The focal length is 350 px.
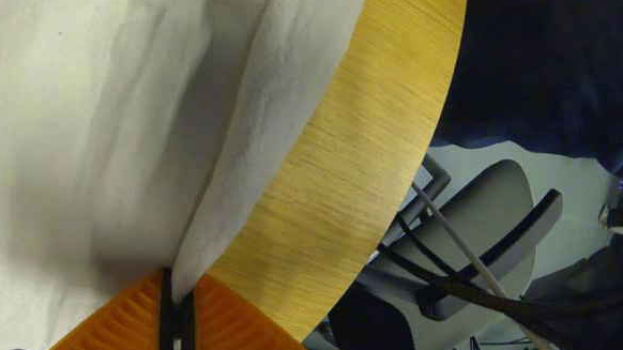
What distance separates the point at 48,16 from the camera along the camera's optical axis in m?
0.088

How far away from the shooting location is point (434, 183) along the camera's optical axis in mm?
617

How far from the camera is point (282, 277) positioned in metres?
0.146

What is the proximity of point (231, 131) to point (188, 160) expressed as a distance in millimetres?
20

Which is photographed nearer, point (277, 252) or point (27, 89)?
point (27, 89)

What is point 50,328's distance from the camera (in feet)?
0.390

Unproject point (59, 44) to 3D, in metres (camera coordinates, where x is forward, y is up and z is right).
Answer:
(0.093, 0.056, -0.091)

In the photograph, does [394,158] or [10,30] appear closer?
[10,30]

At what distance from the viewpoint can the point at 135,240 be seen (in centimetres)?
12.2

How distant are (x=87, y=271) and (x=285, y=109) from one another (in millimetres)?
113

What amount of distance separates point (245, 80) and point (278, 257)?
83mm

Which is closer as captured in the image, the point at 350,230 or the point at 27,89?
the point at 27,89

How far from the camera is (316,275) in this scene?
0.151 m

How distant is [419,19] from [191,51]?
0.344ft

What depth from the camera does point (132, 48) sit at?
0.340 ft

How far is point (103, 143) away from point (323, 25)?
0.333 ft

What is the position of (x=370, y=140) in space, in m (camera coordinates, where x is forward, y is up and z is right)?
(0.143, 0.015, 0.025)

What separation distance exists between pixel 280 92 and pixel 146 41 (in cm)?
5.5

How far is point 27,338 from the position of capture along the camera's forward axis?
11.6 centimetres

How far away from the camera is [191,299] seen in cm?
11.7

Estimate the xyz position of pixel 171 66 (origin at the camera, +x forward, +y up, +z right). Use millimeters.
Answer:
(110, 45, -49)
